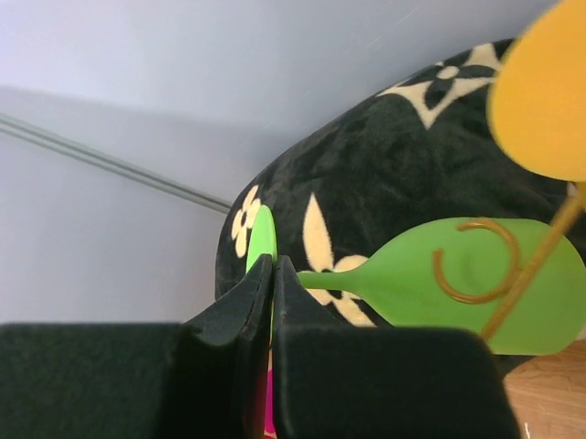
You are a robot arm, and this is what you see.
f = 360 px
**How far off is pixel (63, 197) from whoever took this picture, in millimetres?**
846 mm

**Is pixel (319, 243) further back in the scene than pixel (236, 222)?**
No

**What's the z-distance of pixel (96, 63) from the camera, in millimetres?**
578 mm

